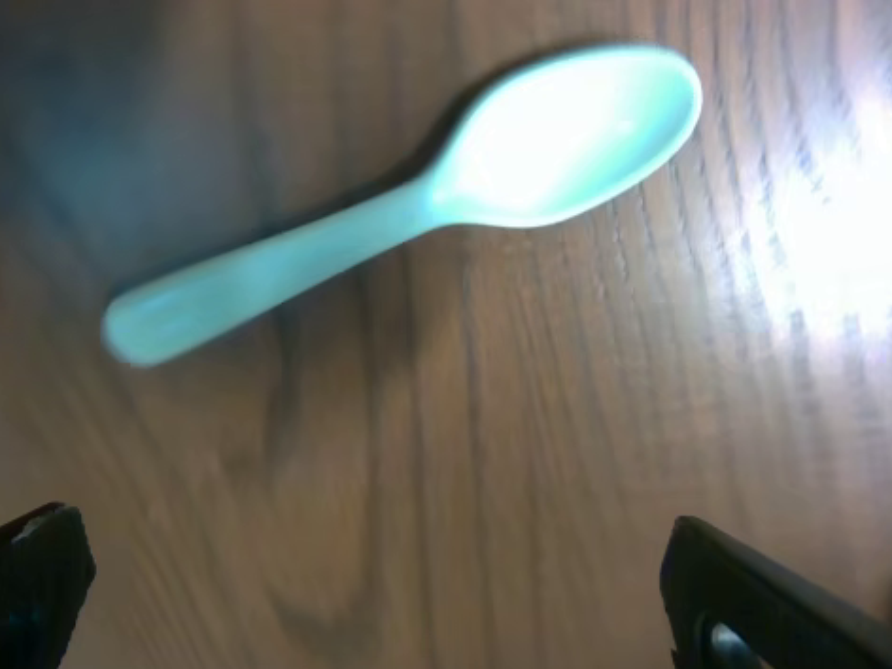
Which way should I jog the tool to line it up with the white plastic utensil at <584, 120>, left or right? Answer: right
camera to the white plastic utensil at <584, 120> distance pls
In mm, please. Digits only. Answer: 132
From the camera's perspective on the wrist, up or down to point at the white plastic utensil at <584, 120>? Answer: up
